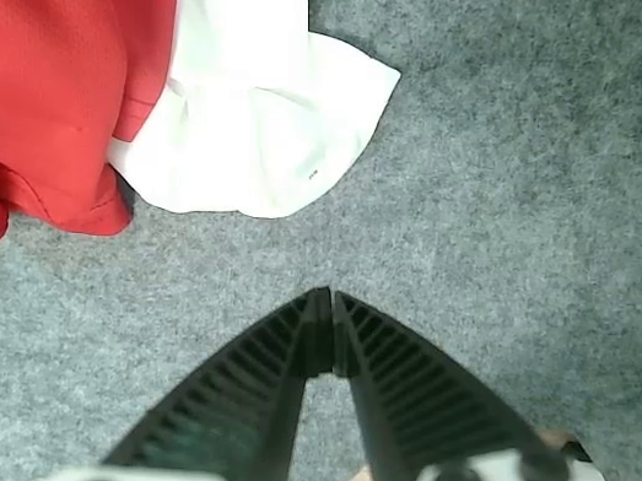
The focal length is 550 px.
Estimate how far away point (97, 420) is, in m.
0.256
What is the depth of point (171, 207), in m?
0.210
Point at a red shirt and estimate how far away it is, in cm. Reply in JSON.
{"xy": [60, 48], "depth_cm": 15.2}
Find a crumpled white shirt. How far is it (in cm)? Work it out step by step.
Pixel: (251, 109)
Endpoints: (175, 40), (382, 113)
Span in the image = √((382 − 175)² + (113 − 40)²) = 219 px
Real span ≈ 7.7 cm
Depth = focal length × real span ÷ span in the image = 550 × 7.7 ÷ 219 = 19.3 cm
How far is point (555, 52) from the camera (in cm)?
20.8
